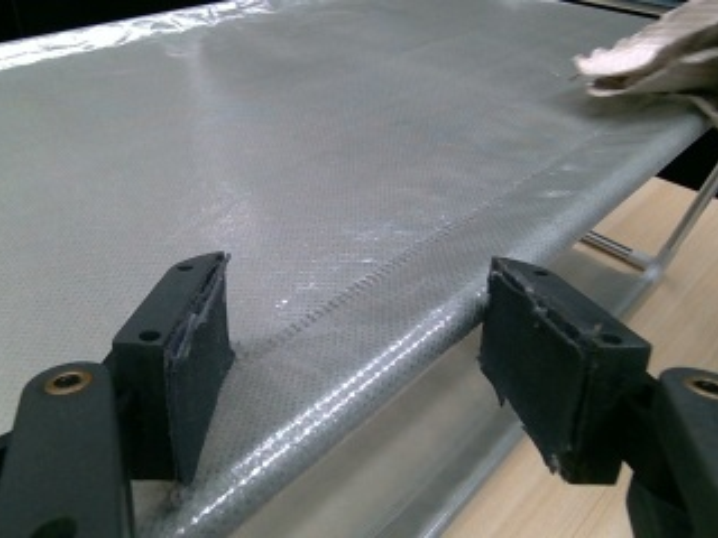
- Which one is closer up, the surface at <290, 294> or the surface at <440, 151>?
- the surface at <290, 294>
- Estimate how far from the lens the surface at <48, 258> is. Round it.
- ~0.17 m
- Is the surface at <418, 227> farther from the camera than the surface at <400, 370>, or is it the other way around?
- the surface at <418, 227>
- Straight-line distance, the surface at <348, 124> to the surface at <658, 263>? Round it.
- ~0.32 m
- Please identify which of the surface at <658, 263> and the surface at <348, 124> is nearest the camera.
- the surface at <348, 124>
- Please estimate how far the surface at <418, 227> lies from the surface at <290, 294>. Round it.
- ~0.06 m
